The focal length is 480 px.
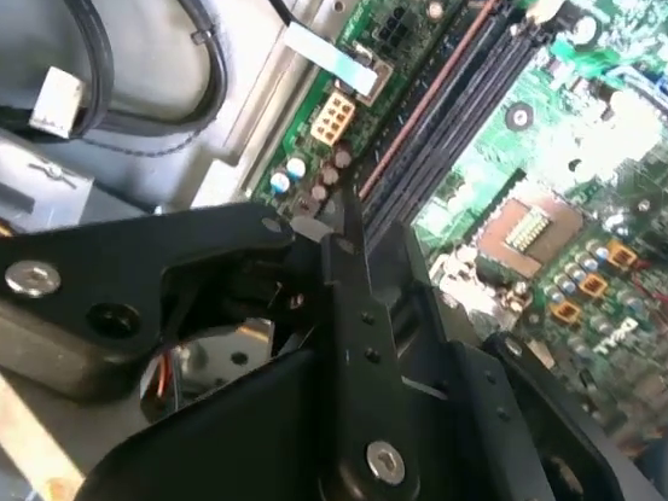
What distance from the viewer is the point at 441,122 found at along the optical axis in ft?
0.625

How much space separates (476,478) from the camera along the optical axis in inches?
2.73

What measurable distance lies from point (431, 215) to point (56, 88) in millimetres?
163

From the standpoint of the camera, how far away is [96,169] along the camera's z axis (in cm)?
22.4

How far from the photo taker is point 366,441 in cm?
6.4

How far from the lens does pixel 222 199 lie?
22.3 cm

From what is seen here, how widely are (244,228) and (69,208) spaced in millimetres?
105

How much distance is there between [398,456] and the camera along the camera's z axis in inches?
2.53

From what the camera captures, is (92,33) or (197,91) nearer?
(92,33)

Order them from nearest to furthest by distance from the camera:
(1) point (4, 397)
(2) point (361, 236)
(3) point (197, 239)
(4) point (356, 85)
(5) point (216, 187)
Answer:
(1) point (4, 397)
(3) point (197, 239)
(2) point (361, 236)
(4) point (356, 85)
(5) point (216, 187)

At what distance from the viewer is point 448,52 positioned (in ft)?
0.533

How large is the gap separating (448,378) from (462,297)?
0.145 meters

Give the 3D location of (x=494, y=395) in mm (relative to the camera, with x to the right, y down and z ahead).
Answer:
(29, 26, 85)

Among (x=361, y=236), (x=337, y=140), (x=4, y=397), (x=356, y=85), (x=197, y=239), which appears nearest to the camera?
(x=4, y=397)

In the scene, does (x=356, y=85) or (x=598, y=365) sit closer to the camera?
(x=356, y=85)

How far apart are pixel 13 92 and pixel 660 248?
30.2cm

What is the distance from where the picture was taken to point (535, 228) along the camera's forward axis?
217 mm

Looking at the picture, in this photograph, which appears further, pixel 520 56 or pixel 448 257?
pixel 448 257

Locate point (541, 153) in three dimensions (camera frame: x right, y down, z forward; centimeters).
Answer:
(8.9, -4.2, 20.1)

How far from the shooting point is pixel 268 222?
4.30 inches

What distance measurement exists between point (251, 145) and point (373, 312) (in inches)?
5.51

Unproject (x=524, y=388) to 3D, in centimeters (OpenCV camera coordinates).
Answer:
(4.1, 3.0, 10.2)
